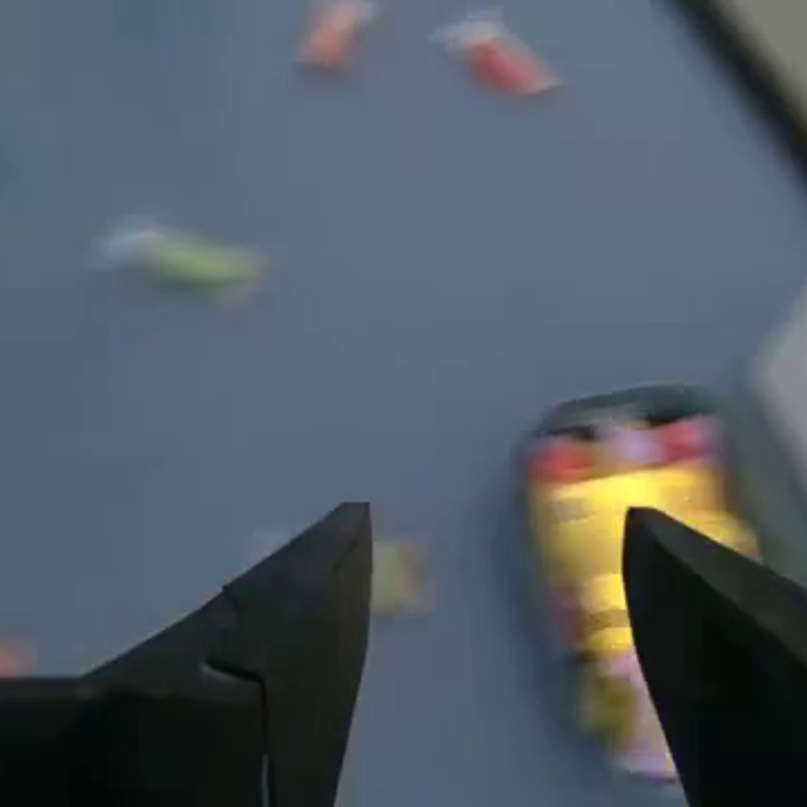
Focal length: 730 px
Up or down in image to aim the gripper at the red packet seen at (505,66) - up
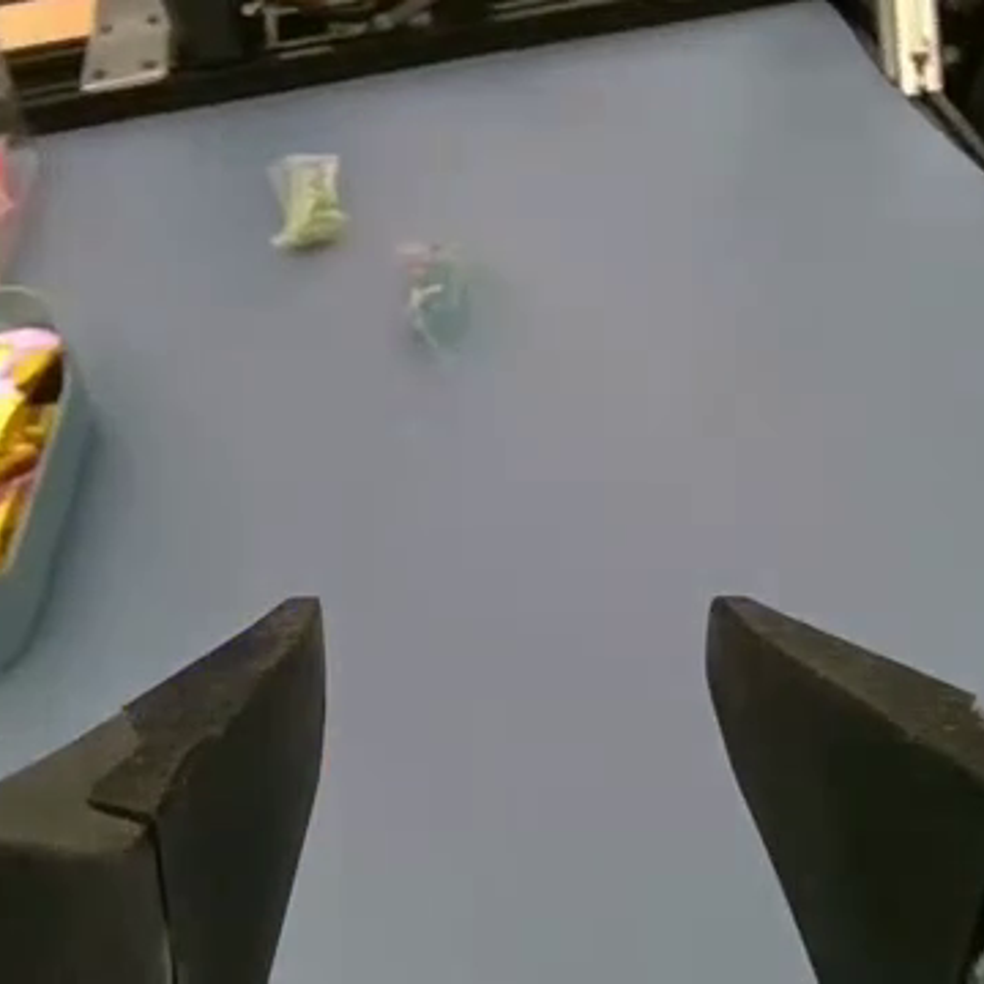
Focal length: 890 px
Up or down in image to aim the gripper at the candy seen at (304,176) - up
